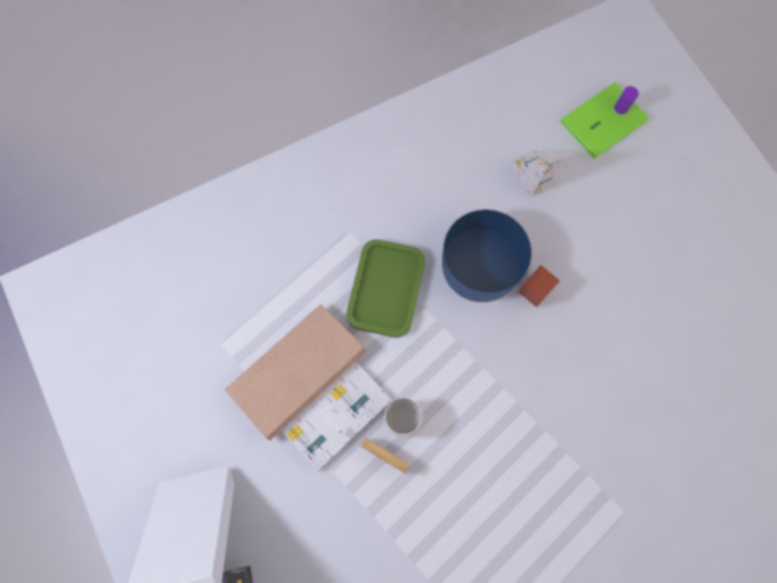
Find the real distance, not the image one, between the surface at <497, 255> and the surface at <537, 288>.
9 centimetres
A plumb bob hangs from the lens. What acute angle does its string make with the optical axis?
16°
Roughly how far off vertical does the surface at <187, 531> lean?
36°
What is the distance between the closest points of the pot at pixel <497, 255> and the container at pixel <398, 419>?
17 centimetres
